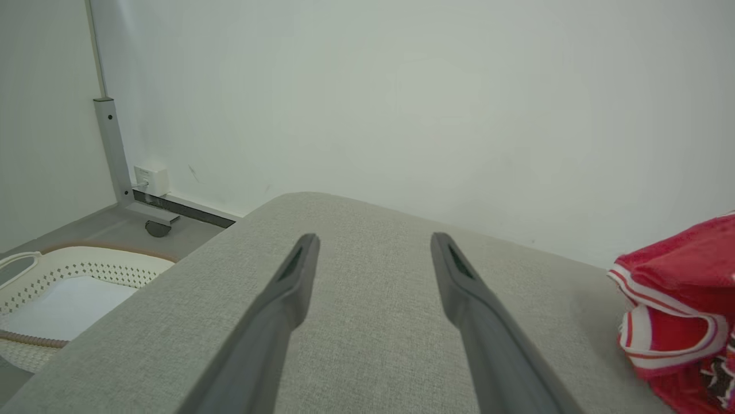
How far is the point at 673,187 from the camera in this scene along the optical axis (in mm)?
588

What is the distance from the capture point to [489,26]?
0.562 m

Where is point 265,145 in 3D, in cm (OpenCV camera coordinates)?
(-28.0, -14.7, 78.4)

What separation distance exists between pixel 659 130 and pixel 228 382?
0.821 meters

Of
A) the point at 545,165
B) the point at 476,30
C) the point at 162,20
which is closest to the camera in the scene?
the point at 476,30

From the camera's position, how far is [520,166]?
2.123 ft

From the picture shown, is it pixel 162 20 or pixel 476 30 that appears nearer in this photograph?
pixel 476 30

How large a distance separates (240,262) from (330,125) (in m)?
0.484

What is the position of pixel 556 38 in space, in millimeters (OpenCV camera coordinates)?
(372, -315, 544)

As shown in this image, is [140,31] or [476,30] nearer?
[476,30]

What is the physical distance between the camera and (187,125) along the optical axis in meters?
0.820

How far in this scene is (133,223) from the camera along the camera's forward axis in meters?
0.882

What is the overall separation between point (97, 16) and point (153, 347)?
88.0cm

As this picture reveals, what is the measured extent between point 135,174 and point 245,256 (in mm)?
850

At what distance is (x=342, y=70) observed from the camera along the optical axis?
0.659m

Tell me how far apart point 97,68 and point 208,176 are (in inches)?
14.45

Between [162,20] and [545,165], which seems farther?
[162,20]

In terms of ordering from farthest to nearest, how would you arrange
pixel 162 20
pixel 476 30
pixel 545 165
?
1. pixel 162 20
2. pixel 545 165
3. pixel 476 30

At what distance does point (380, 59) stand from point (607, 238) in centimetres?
67.9

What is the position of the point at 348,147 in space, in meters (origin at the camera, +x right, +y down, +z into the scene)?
(-0.046, -0.132, 0.729)

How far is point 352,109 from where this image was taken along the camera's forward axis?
2.261 ft

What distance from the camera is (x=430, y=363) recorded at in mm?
220

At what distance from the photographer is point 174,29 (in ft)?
2.340
